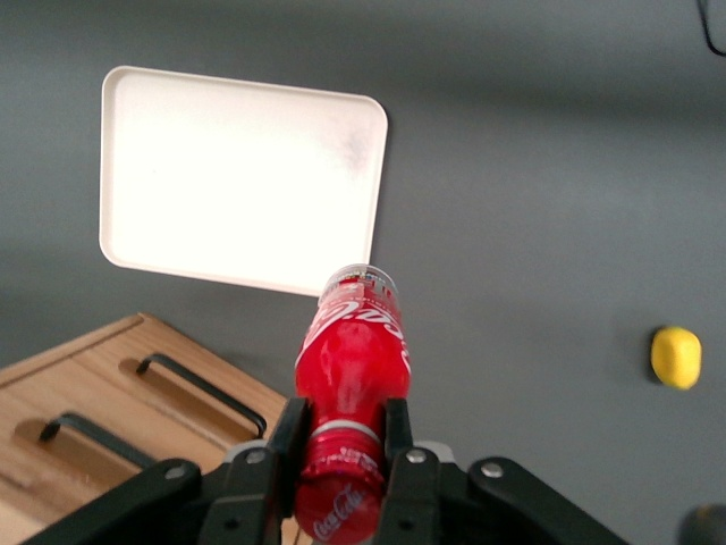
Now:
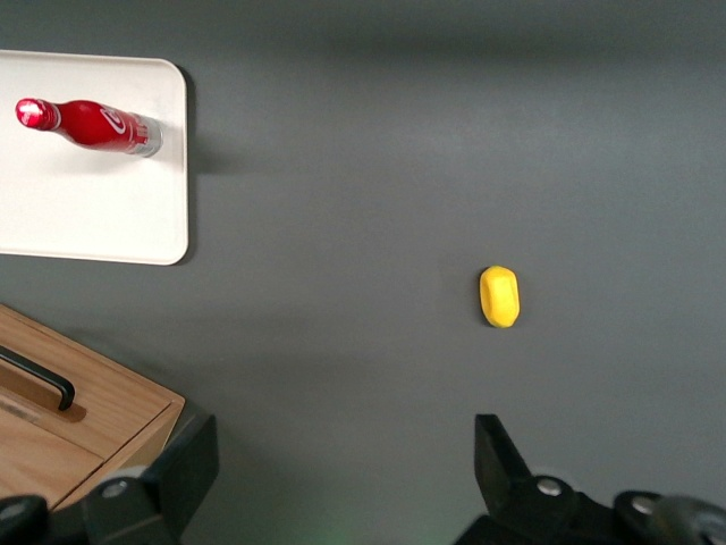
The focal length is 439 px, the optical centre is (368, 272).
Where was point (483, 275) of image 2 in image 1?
[662, 334]
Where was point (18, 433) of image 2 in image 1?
hidden
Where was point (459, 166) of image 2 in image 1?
[649, 227]
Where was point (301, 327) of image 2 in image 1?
[466, 370]
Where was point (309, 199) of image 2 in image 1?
[493, 246]
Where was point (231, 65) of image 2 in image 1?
[434, 108]
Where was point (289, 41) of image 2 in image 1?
[497, 90]
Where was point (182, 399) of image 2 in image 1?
hidden
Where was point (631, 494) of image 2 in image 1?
on the gripper
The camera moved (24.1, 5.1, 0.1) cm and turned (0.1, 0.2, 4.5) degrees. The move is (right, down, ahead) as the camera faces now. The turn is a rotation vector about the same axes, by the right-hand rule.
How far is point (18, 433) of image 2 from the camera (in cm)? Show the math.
In image 1: hidden, so can't triangulate
Estimated depth ~ 45.9 cm
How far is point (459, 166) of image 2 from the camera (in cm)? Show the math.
In image 1: (649, 227)
Lens distortion: small
Without the rotation = (649, 227) rotated by (-0.1, -0.2, -4.5) degrees = (642, 206)
Shift in x = 642 - 459 = 183 px
Pixels from centre = 642 - 368 = 274 px
Depth = (focal length * move right - pixels from centre * move ahead) / shift = (439 * 24.1 - 274 * 0.1) / 183 = (10579.9 - 27.4) / 183 = 10552.5 / 183 = 57.7 cm
